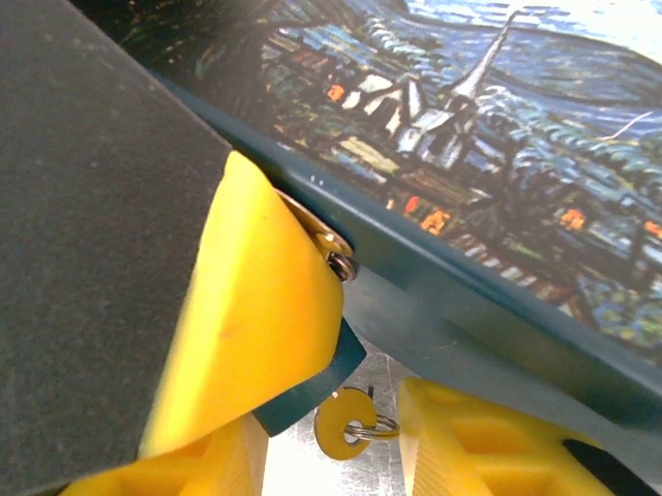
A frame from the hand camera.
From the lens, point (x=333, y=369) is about 7 centimeters away.
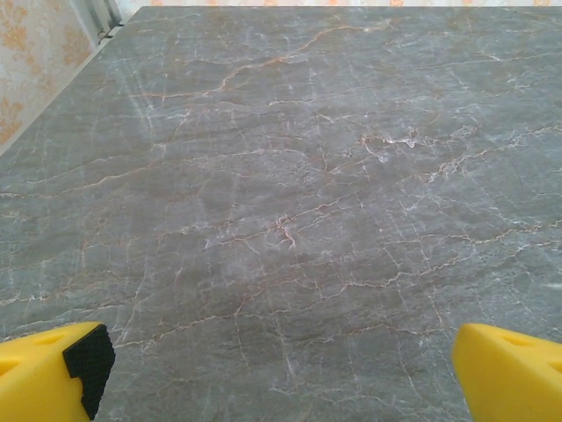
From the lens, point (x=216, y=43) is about 34 centimeters away.
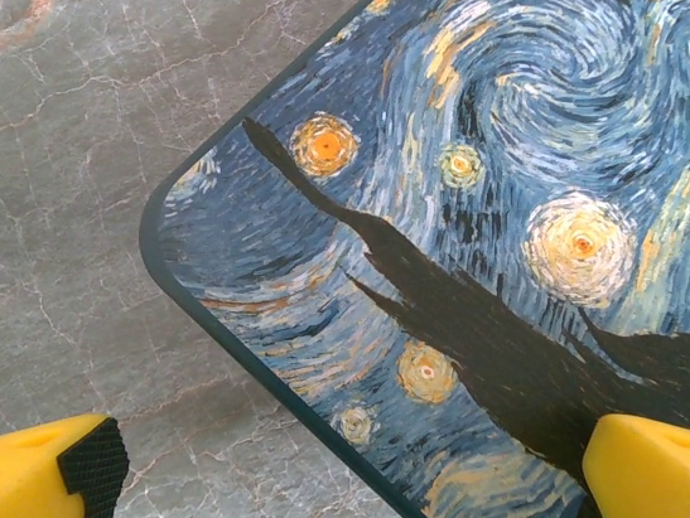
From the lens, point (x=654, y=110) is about 10 centimeters away.
